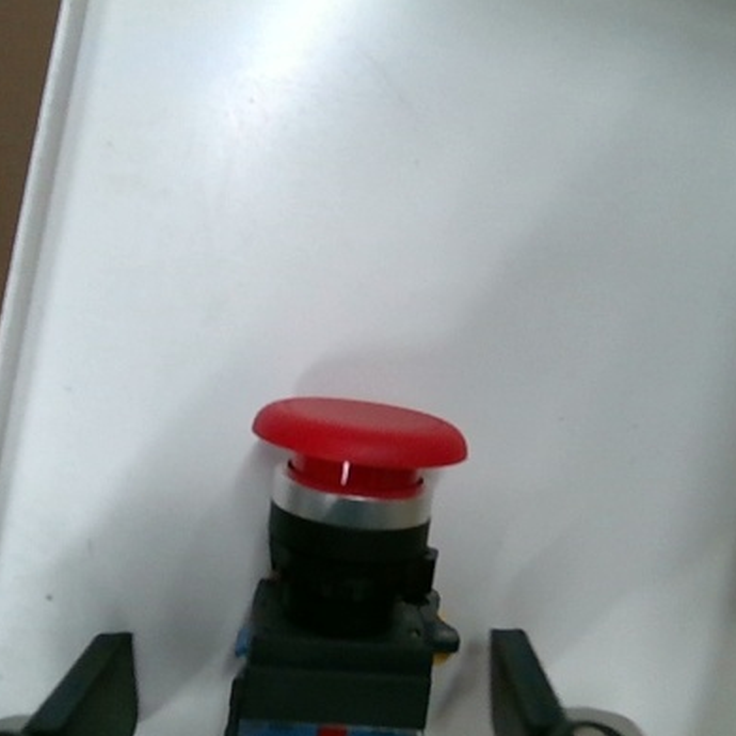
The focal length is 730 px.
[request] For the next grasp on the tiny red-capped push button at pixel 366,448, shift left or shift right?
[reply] right
